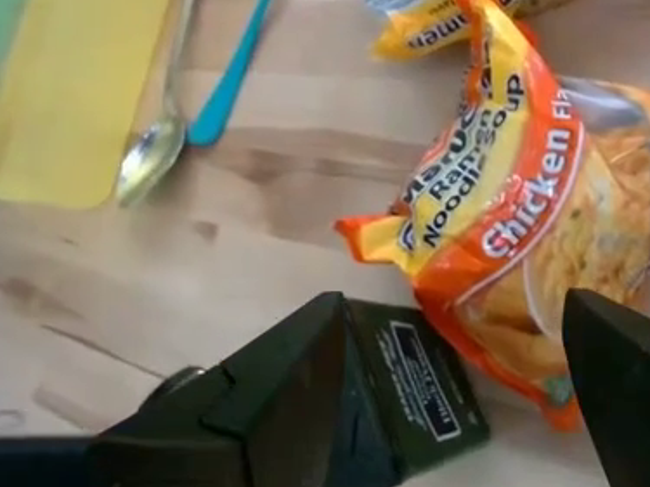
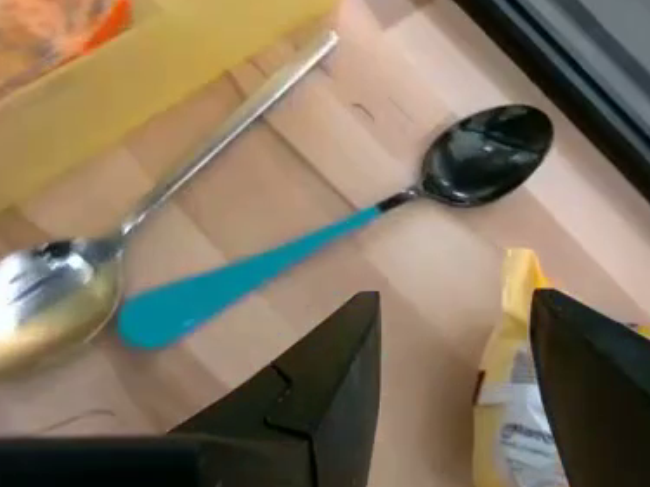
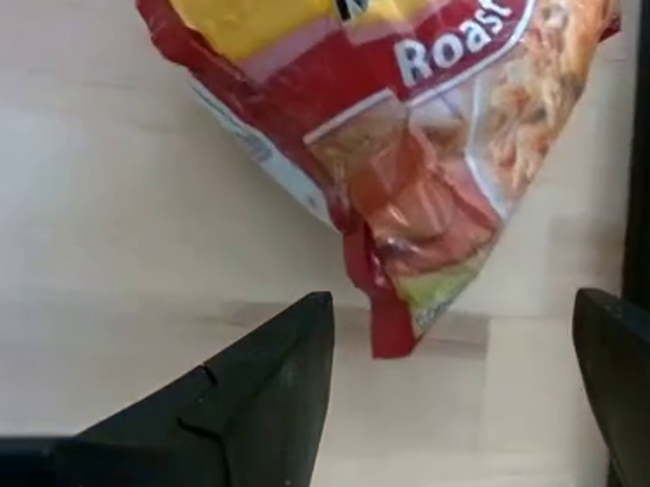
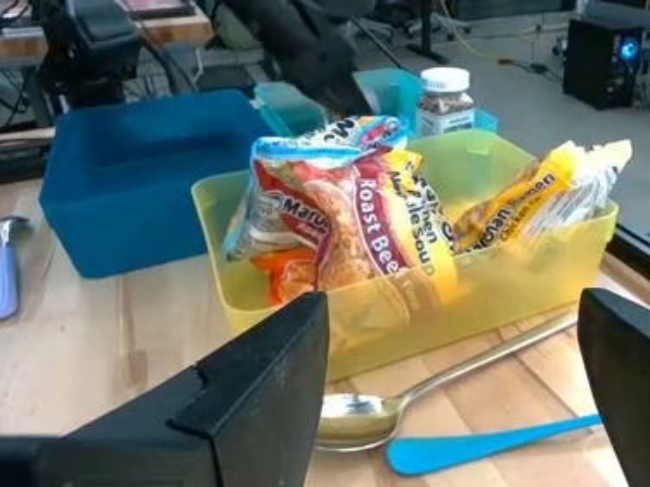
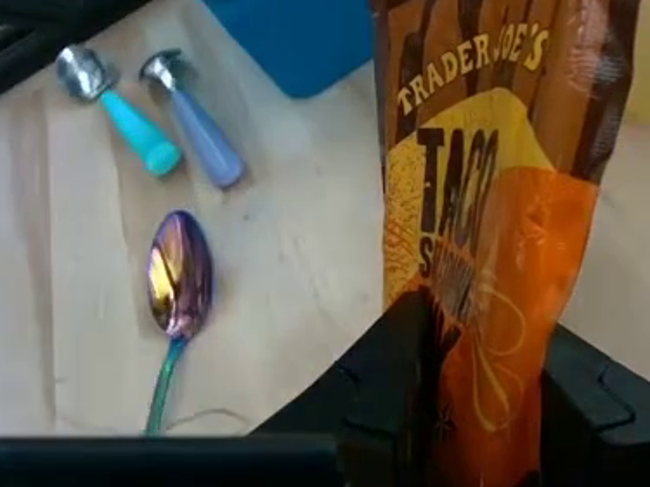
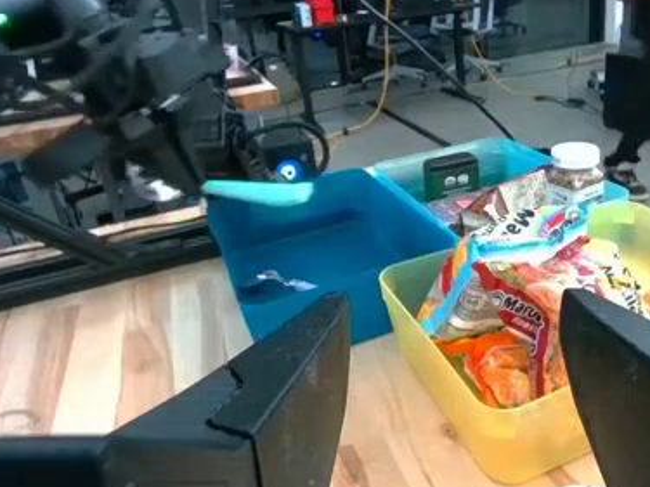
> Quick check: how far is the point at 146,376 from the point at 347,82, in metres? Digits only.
4.786
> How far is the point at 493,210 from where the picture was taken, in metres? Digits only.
0.529
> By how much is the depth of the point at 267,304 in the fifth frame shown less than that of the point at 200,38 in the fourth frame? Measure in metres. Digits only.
1.387
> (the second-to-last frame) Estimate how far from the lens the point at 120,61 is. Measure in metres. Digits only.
0.435
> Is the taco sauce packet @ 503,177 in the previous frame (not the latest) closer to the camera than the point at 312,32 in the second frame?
yep
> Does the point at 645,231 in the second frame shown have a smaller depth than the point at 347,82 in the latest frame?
yep
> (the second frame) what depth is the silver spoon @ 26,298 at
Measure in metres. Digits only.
0.199
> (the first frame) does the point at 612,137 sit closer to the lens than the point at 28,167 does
yep
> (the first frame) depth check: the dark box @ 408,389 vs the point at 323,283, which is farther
point at 323,283
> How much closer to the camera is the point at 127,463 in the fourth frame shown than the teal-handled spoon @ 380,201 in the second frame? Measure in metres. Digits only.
0.205
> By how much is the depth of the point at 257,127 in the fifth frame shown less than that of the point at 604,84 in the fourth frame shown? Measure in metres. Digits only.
2.756
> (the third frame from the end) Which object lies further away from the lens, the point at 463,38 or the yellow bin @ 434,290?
point at 463,38
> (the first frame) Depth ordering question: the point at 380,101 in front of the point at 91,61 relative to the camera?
yep
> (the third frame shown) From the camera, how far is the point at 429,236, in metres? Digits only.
0.129
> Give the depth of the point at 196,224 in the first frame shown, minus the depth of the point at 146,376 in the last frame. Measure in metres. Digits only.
-0.154
